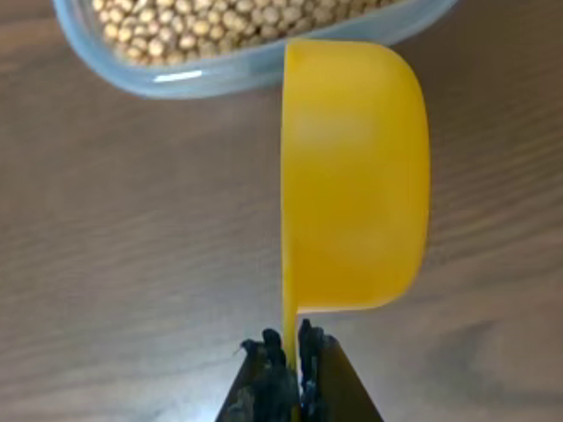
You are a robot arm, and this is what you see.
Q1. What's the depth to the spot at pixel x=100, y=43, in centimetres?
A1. 20.2 cm

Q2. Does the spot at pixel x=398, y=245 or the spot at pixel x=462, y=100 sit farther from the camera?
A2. The spot at pixel x=462, y=100

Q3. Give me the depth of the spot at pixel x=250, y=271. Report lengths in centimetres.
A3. 26.8 cm

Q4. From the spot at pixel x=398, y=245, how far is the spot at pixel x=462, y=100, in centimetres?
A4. 18.4 cm

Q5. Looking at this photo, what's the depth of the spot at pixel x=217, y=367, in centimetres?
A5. 26.9 cm

